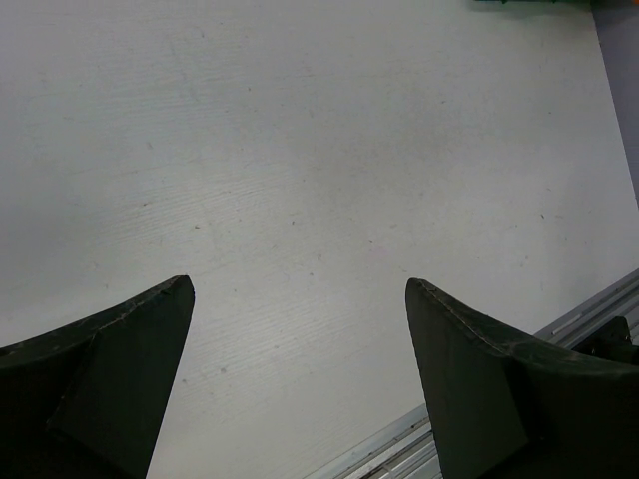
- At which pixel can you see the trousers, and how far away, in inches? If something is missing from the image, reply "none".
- none
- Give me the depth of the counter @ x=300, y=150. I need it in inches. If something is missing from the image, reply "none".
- It's 15.9 inches away.
